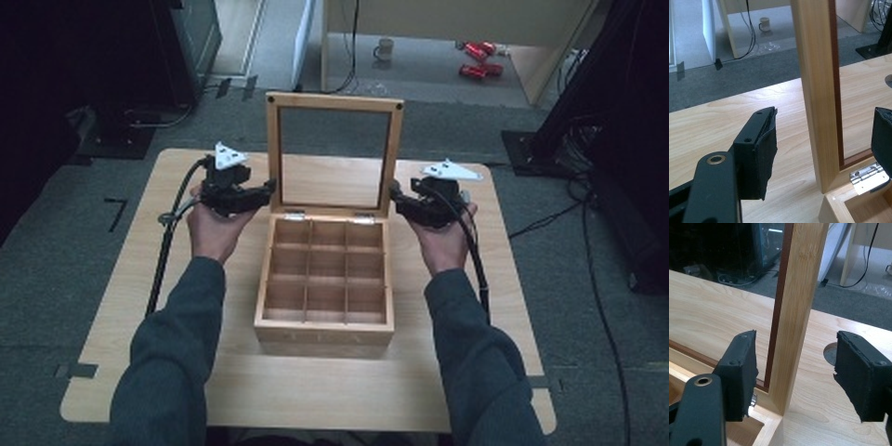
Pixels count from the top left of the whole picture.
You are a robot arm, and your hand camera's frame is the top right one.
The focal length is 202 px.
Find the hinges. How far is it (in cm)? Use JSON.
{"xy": [868, 176], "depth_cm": 18.5}
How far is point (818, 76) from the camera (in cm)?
12.7
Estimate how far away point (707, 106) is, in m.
0.334
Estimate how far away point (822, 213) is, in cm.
20.0
